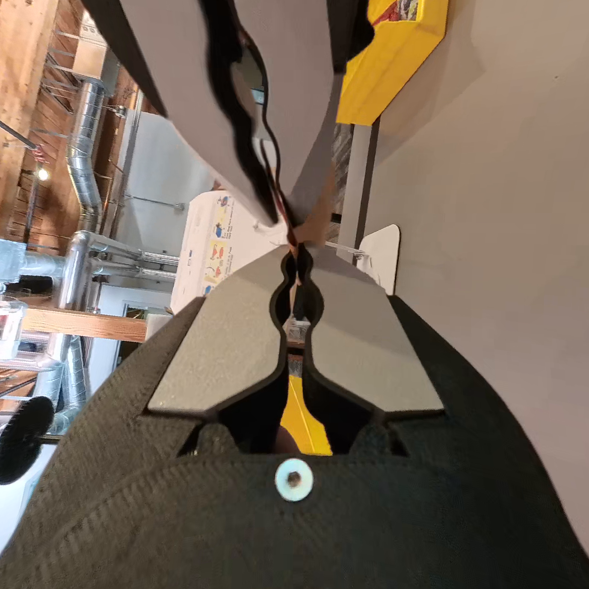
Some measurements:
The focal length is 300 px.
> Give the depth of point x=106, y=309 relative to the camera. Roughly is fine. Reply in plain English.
Around 3963 mm.
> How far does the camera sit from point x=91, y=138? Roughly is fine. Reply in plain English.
Looks like 3008 mm.
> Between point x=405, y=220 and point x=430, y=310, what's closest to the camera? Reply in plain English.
Point x=430, y=310 is closer to the camera.
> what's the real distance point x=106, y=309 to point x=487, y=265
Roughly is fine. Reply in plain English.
About 4510 mm, straight-line.
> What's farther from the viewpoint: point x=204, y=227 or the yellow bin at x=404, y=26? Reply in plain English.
My answer is point x=204, y=227.
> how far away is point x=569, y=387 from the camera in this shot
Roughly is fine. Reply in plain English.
About 215 mm.
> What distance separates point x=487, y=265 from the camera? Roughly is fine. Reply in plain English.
295 mm, roughly.
